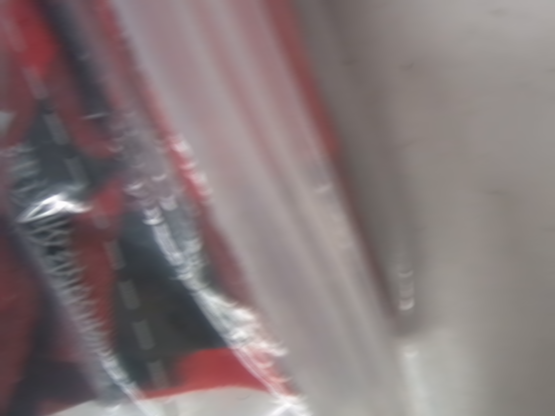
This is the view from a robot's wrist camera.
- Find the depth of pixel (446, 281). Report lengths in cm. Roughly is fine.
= 11
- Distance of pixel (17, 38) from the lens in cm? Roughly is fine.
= 11
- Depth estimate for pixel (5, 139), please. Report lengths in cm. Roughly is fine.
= 12
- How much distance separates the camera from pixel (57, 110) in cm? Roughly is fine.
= 11
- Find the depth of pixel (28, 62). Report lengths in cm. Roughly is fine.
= 11
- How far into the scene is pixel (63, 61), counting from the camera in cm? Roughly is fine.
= 11
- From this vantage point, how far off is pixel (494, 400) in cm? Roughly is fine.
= 11
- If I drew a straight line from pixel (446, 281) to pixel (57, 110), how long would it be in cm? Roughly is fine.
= 8
